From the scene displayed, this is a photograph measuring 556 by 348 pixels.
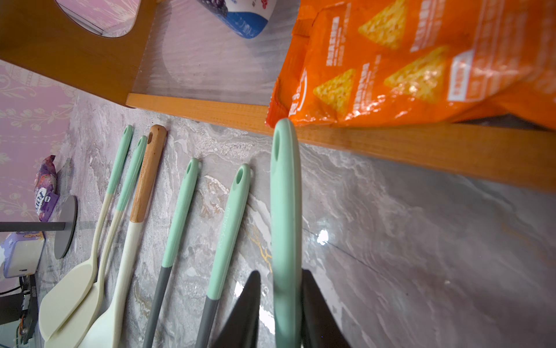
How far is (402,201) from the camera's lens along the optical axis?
11.2 centimetres

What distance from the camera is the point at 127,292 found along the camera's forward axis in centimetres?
26.6

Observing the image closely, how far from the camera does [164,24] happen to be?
335 millimetres

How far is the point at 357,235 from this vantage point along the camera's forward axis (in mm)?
122

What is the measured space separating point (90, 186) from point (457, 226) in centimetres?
61.3

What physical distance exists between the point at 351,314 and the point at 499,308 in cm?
6.6

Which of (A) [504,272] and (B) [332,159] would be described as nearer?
(A) [504,272]

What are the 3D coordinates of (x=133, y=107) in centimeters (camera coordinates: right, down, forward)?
(-23.4, -9.6, 31.5)

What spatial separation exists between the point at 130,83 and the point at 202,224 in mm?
278

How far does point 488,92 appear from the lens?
0.066 metres

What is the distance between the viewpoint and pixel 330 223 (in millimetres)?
133

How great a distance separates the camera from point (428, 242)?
0.103 m

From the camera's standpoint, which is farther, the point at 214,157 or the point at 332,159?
the point at 214,157

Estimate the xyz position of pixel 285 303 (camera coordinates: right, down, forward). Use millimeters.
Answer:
(3, 47, 75)

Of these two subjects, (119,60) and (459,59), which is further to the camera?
(119,60)

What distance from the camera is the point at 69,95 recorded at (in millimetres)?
710

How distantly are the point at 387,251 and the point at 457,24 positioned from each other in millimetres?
102

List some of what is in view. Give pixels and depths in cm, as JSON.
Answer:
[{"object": "blue-and-white pack", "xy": [241, 18], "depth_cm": 15.7}, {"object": "cream spatula", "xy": [285, 210], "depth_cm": 7.6}]
